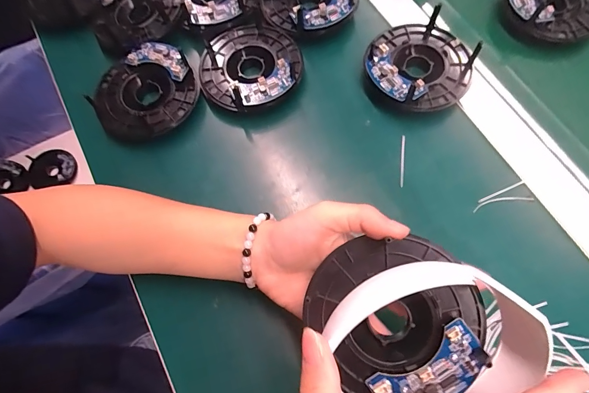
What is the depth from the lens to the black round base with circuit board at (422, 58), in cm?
32.2
